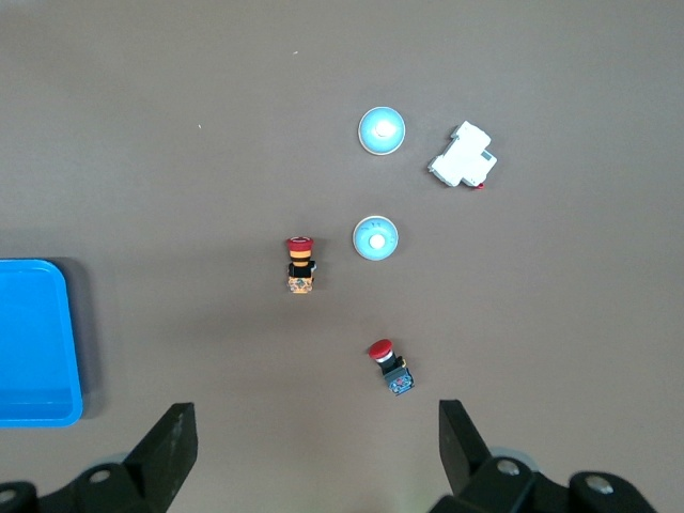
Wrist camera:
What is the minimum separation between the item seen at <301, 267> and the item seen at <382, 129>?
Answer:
14.3 centimeters
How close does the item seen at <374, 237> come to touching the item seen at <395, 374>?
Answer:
12.2 centimeters
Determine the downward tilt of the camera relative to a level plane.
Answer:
80°
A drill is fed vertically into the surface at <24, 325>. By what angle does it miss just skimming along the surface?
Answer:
89°
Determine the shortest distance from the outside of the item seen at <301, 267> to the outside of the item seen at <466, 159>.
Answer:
18.5 centimeters
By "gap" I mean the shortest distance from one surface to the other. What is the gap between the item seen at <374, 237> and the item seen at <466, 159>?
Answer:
8.6 centimeters
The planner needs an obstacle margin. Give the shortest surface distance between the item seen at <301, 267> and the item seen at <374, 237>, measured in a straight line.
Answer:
5.7 centimeters
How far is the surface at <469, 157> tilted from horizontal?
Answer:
1°
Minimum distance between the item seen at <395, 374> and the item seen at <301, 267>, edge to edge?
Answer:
12.5 centimeters
